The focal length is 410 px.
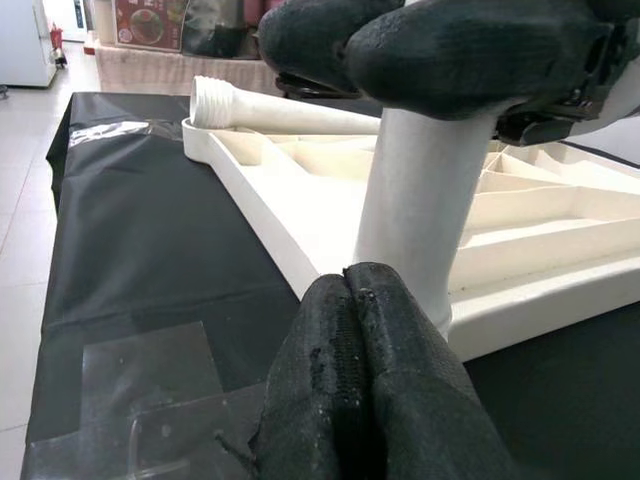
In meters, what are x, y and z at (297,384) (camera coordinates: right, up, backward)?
(-0.004, -0.022, -0.061)

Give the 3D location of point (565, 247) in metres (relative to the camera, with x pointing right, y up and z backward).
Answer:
(0.135, -0.005, -0.223)

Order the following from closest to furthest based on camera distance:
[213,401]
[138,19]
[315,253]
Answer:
[213,401]
[315,253]
[138,19]

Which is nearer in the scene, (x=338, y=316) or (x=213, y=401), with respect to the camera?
(x=338, y=316)

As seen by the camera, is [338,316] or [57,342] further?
[57,342]

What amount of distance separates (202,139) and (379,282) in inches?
11.73

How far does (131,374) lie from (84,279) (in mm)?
74

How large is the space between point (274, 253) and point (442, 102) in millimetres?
164

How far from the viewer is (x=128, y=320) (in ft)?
0.599

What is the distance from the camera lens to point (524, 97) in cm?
8.5

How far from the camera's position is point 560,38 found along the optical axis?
0.080 metres

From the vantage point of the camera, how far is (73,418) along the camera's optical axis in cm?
13.9

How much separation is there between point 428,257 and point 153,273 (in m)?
0.150

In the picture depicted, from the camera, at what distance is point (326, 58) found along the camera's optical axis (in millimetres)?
88

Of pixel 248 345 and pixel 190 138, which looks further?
pixel 190 138

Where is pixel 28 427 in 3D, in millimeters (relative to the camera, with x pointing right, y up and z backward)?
(-101, -65, -137)

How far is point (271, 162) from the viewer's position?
1.107ft

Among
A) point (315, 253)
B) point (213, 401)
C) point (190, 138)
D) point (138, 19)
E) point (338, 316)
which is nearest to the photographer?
point (338, 316)

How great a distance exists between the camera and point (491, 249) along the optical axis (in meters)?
0.207

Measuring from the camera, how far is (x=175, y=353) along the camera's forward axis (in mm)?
169

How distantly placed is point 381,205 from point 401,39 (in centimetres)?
6.0

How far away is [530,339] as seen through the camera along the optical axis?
0.662 feet
